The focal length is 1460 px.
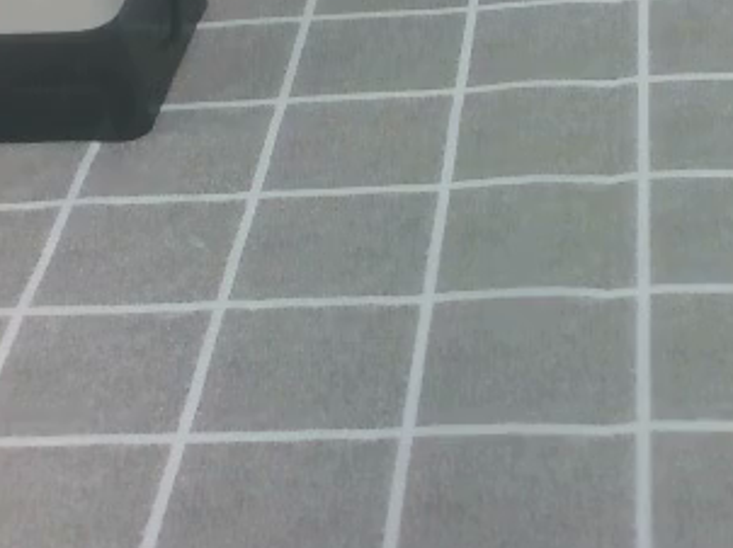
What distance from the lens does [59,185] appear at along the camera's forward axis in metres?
0.38

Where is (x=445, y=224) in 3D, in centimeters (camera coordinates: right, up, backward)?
(1.8, 1.2, -34.0)

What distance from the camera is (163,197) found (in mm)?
366

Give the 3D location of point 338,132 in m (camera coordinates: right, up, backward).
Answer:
(-0.007, 0.036, -0.373)

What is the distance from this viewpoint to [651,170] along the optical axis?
1.120ft

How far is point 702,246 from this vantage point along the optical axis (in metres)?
0.32

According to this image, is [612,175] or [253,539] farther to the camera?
[612,175]

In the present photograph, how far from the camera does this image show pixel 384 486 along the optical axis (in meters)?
0.29

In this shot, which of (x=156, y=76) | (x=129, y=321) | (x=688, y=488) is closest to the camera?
(x=688, y=488)

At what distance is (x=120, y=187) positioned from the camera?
37.2cm

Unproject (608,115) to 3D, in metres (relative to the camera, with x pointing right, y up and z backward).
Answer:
(0.060, 0.040, -0.360)

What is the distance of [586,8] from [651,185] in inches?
3.07

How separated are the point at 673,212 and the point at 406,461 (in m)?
0.09

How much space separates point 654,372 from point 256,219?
0.354 feet

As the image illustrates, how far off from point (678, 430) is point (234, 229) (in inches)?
4.82

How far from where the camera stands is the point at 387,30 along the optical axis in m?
0.41

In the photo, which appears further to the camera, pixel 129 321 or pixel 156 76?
pixel 156 76

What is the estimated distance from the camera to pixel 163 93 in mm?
397

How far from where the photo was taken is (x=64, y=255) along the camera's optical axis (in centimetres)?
35.6

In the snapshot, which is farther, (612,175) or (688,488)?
(612,175)

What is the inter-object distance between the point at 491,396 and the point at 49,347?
102 millimetres

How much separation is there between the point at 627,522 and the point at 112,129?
0.18 m

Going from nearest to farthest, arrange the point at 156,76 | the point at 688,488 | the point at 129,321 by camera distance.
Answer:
the point at 688,488, the point at 129,321, the point at 156,76
